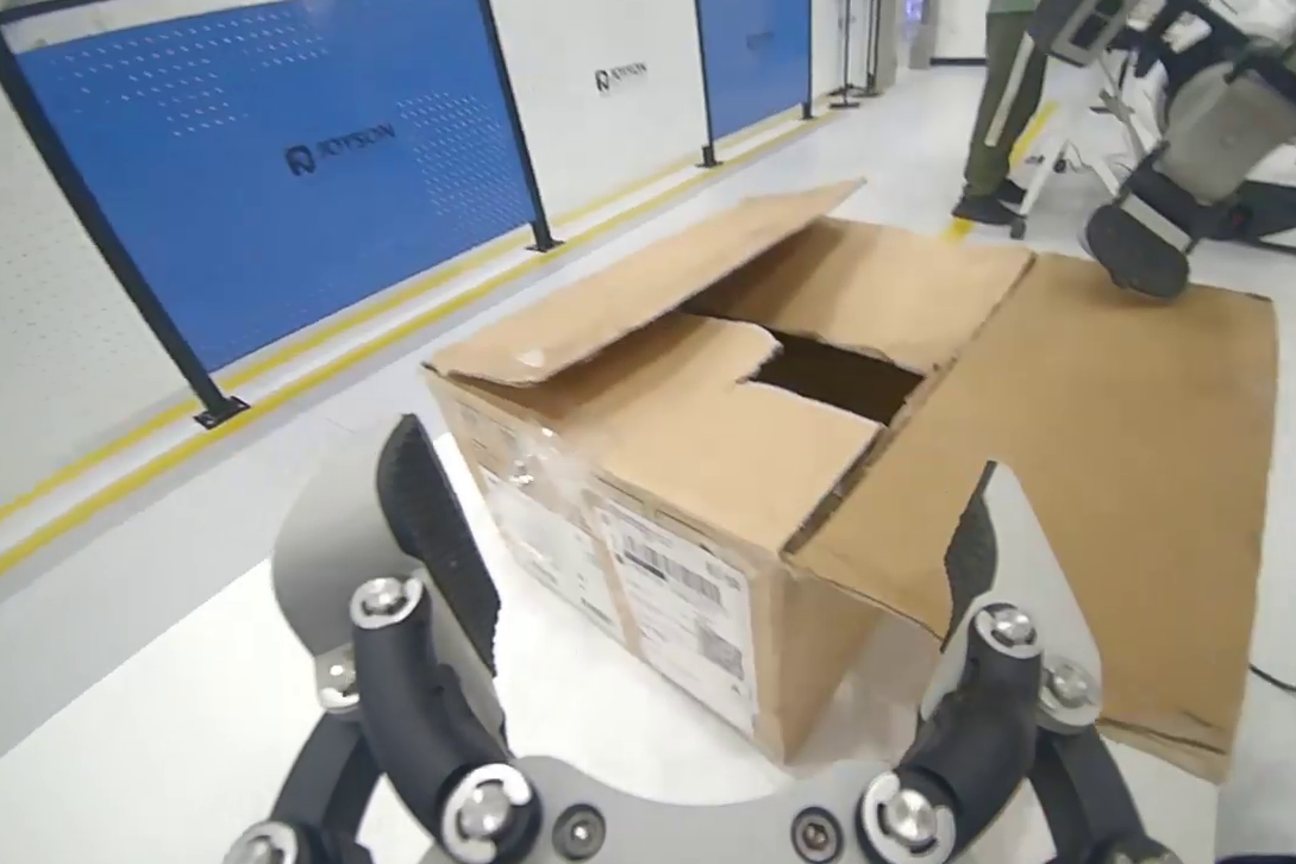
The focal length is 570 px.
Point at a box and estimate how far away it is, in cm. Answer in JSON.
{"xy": [736, 442], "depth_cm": 22.9}
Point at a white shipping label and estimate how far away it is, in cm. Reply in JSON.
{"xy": [688, 603], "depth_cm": 24.5}
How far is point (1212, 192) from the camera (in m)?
0.278
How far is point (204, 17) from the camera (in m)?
1.414
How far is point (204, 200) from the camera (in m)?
1.547
